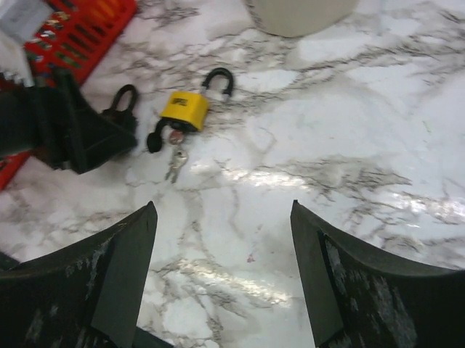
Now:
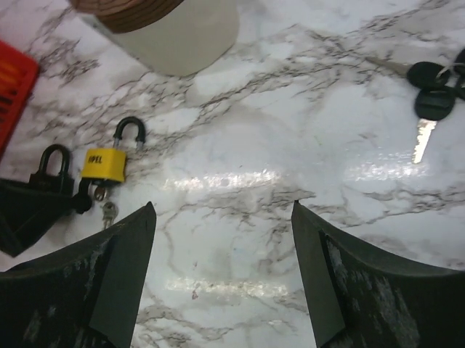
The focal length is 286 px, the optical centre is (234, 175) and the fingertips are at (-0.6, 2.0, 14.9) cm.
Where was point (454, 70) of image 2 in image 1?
out of view
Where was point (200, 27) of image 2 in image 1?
out of view
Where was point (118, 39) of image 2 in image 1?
out of view
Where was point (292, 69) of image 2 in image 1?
[413, 48]
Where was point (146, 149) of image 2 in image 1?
[230, 104]
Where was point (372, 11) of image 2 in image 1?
out of view
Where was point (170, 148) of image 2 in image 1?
[257, 107]
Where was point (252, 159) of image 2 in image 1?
[346, 133]
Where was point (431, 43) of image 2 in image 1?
out of view
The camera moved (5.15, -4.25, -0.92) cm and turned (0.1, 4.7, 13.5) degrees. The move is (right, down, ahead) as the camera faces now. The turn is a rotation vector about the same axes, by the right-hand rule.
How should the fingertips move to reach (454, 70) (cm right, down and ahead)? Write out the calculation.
Match in image 1: out of view, so can't triangulate
Estimated depth ≈ 21.8 cm
Right of the camera ≈ 17.0 cm
Down from the camera ≈ -8.2 cm
From the fingertips = (right, down, depth) - fingertips = (17.0, -8.2, 21.8) - (-0.6, 2.0, 14.9) = (17.6, -10.2, 6.9) cm
Would closing now pinch that exact spot? no
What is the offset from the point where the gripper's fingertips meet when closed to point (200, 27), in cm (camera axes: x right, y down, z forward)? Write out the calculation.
Match in image 1: out of view, so can't triangulate
Estimated depth ≈ 24.9 cm
Right of the camera = (x - centre x) * depth / focal length = (200 - 234) * 24.9 / 286 = -3.0 cm
Down from the camera = (y - centre y) * depth / focal length = (27 - 175) * 24.9 / 286 = -12.9 cm
From the fingertips = (right, down, depth) - fingertips = (-3.0, -12.9, 24.9) - (-0.6, 2.0, 14.9) = (-2.4, -14.9, 10.0) cm
Would closing now pinch that exact spot? no
